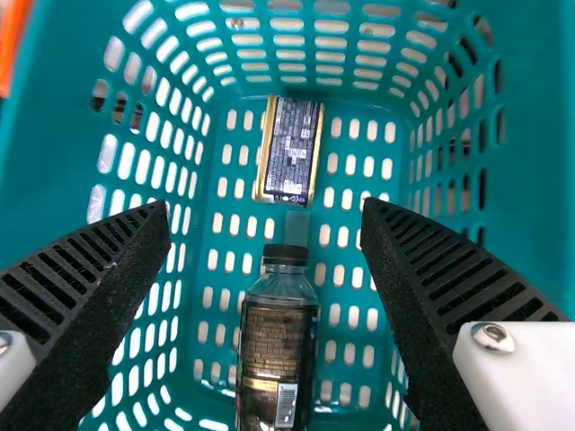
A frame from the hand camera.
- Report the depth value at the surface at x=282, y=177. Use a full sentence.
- The surface at x=282, y=177 lies at roughly 0.305 m from the camera.
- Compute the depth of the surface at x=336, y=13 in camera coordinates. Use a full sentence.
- The camera sees the surface at x=336, y=13 at a depth of 0.224 m.
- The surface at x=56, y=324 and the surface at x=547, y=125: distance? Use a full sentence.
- A string stretched from the surface at x=56, y=324 to the surface at x=547, y=125 would measure 0.190 m.
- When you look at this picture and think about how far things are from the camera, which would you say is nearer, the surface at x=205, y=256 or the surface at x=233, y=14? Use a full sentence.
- Between the surface at x=233, y=14 and the surface at x=205, y=256, the nearer to the camera turns out to be the surface at x=233, y=14.
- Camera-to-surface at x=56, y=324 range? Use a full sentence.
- The distance between the lens and the surface at x=56, y=324 is 0.078 m.
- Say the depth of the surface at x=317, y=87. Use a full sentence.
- The estimated depth of the surface at x=317, y=87 from the camera is 0.338 m.
